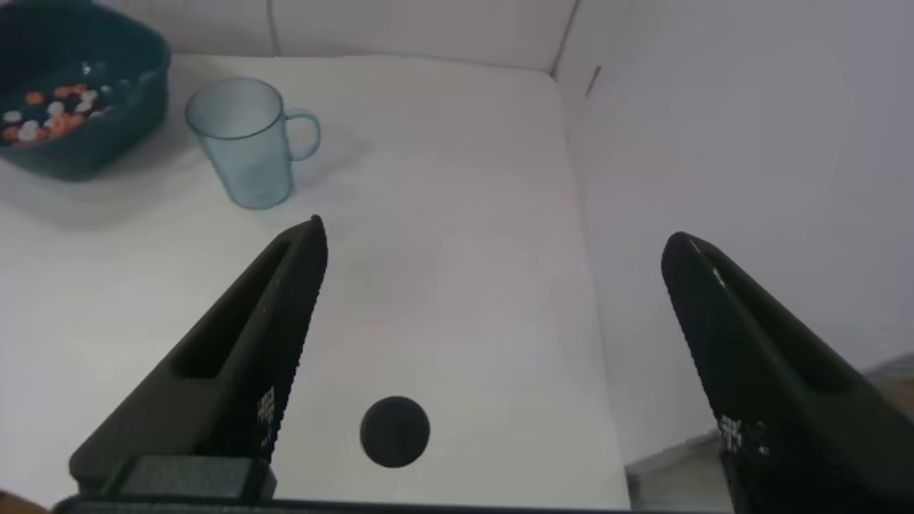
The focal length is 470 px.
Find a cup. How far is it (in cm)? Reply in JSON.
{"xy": [236, 114], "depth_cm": 44.4}
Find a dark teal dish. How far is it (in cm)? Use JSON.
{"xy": [72, 43], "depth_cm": 53.6}
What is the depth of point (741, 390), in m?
0.089
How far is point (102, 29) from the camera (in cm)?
52.0
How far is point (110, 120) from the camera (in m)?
0.440
